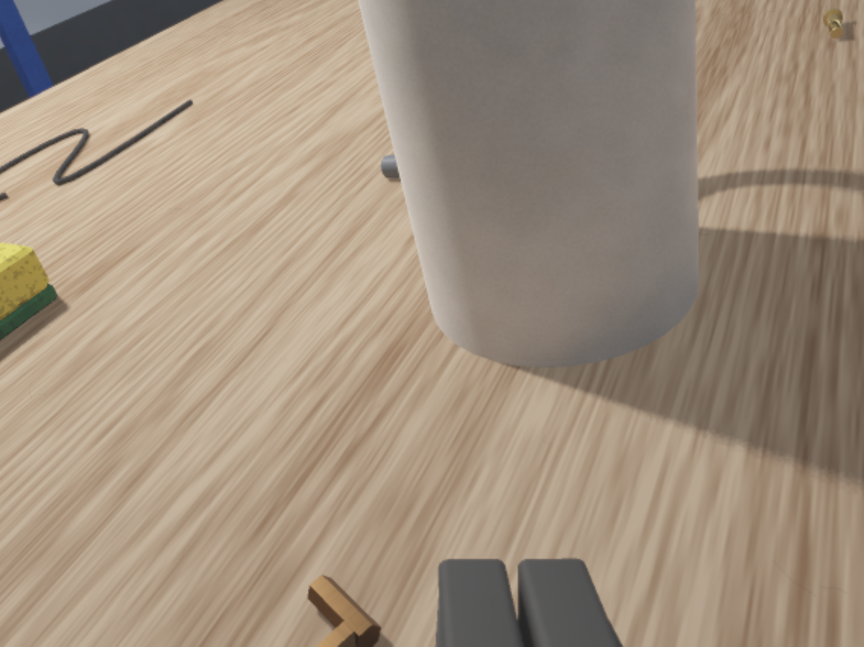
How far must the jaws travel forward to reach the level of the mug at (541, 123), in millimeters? About 86 millimeters, forward only.
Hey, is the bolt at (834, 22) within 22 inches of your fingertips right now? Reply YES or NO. YES.
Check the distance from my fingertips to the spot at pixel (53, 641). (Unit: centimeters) Something like 11.8 centimeters.
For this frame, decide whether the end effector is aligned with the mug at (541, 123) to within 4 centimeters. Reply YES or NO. NO.
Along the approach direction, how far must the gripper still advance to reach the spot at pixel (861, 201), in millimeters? Approx. 154 millimeters.
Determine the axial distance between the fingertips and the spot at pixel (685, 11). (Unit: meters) Still 0.094 meters.
